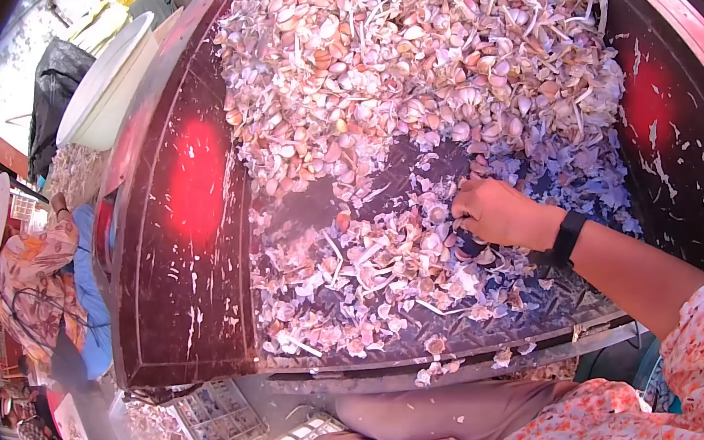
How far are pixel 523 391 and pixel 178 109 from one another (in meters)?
0.64

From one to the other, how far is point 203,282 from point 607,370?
765 millimetres

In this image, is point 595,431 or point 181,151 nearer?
point 595,431

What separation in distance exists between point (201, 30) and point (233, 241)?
0.37 metres

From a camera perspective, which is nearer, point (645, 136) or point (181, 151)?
point (645, 136)

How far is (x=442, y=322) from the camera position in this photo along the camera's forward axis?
353 mm

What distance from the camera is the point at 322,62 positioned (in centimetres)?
42.4

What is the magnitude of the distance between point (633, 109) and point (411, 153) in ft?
1.10

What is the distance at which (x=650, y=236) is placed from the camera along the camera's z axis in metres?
0.26

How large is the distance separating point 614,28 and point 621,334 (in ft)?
1.40

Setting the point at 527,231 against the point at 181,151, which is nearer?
the point at 527,231

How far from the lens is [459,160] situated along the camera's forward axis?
0.42 metres

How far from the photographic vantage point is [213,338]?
35.3cm

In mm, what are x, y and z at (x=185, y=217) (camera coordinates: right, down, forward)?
(-221, -6, 358)

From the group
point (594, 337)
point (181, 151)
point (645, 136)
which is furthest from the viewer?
point (181, 151)

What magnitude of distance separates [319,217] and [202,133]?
228 millimetres

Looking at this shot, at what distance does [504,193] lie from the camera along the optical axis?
1.002 ft

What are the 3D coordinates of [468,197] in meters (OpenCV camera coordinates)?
(0.133, -0.027, 0.332)

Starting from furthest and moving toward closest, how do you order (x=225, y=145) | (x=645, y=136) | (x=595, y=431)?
1. (x=225, y=145)
2. (x=645, y=136)
3. (x=595, y=431)

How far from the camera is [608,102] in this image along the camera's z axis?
27.2cm

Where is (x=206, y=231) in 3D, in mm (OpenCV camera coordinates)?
(-205, 14, 392)

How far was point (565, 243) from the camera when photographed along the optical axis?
24.7cm

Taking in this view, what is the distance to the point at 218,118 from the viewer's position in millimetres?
452
